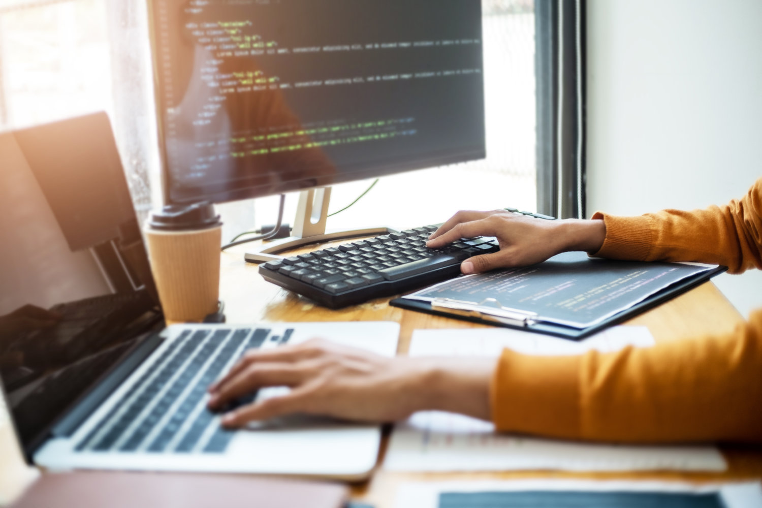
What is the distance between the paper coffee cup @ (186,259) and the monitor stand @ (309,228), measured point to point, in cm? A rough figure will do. 34 centimetres.
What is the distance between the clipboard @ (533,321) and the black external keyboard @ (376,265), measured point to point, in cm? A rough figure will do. 22 centimetres.
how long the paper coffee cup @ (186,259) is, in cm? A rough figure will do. 12 centimetres.
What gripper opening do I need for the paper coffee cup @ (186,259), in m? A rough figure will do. 0.07 metres.
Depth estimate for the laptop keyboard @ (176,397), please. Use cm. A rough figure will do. 83 centimetres.
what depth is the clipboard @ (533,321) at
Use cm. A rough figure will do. 96 centimetres.
